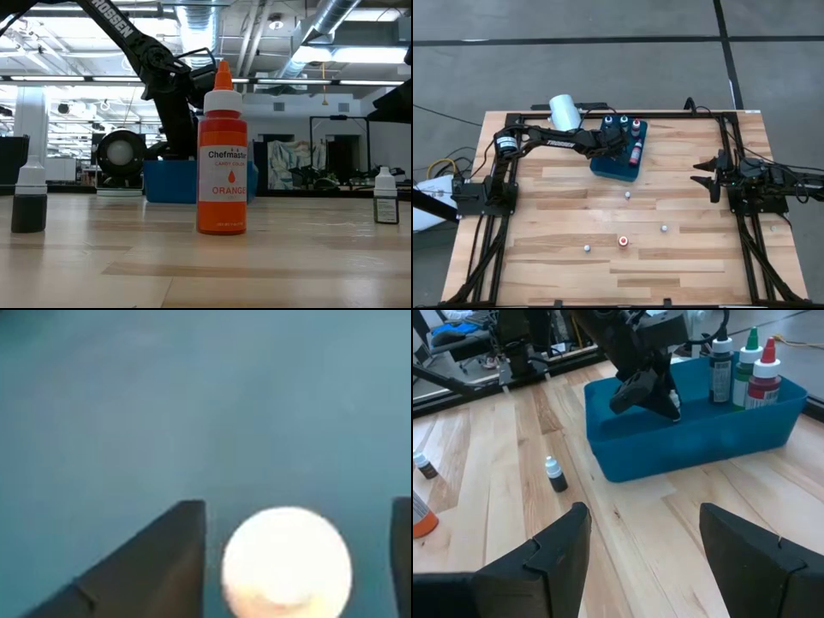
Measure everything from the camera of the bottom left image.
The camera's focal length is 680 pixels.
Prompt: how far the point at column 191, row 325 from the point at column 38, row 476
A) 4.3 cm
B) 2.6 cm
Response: A

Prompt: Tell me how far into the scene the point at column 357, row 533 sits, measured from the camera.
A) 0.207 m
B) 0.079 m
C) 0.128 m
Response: C

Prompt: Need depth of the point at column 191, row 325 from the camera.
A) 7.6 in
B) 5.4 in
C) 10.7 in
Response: B

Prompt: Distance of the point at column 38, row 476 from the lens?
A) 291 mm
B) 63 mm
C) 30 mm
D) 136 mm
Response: D

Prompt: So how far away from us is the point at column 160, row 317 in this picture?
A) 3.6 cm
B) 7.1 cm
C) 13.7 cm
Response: C

